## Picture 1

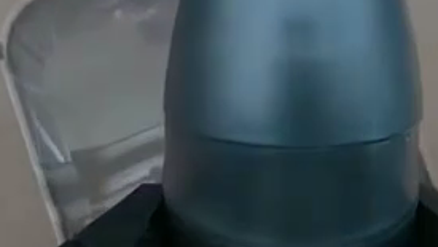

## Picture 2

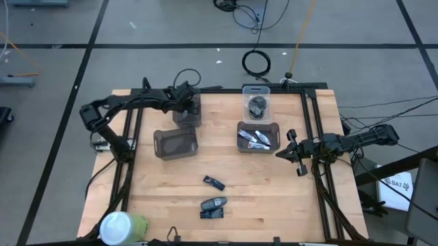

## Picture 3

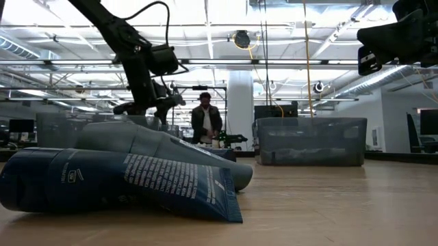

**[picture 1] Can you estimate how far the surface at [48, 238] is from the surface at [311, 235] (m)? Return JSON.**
{"answer_m": 0.116}

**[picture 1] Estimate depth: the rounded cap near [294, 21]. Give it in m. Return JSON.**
{"answer_m": 0.076}

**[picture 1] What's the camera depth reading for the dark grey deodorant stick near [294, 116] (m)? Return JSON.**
{"answer_m": 0.076}

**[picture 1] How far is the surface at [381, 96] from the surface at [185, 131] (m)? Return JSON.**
{"answer_m": 0.031}

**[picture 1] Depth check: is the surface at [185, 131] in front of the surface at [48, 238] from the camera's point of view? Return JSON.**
{"answer": true}

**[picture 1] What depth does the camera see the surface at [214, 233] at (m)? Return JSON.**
{"answer_m": 0.082}

